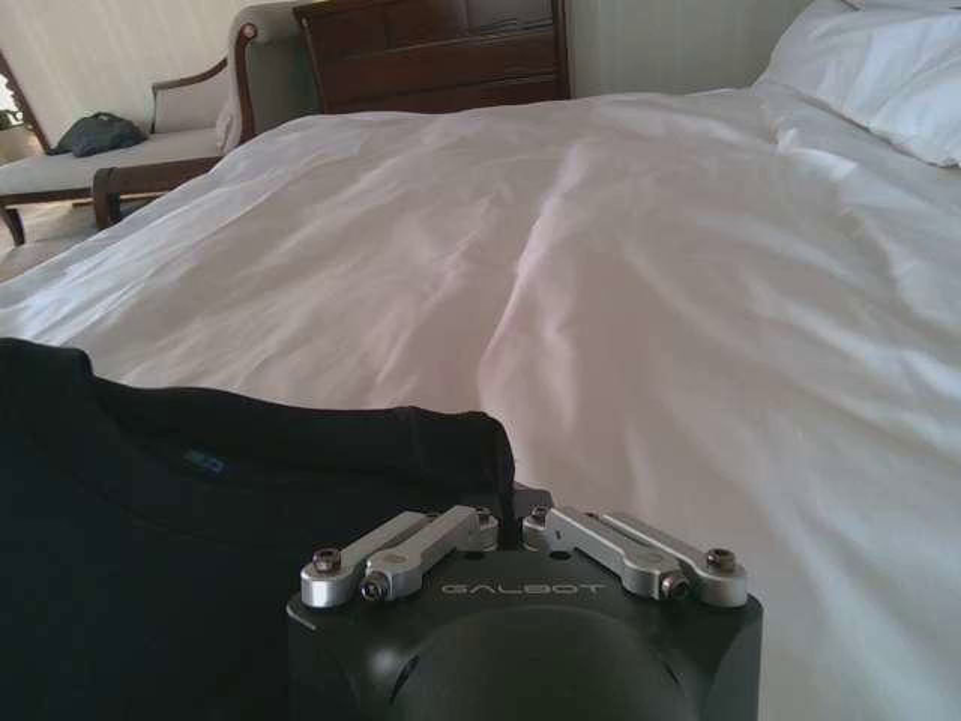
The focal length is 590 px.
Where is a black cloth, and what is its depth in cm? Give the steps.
Location: (95, 134)
Opposite edges: (59, 141), (136, 124)
Span in pixels = sqrt((136 - 59)^2 + (141 - 124)^2) = 79 px
Physical span: about 39.8 cm
Depth = focal length * physical span / span in pixels = 590 * 39.8 / 79 = 297.2 cm
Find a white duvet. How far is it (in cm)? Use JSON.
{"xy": [695, 296], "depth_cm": 42.2}
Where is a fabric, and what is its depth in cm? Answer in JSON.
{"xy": [882, 66], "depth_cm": 67.1}
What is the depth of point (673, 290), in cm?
42.9
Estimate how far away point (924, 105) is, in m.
0.58
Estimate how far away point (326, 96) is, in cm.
257.3
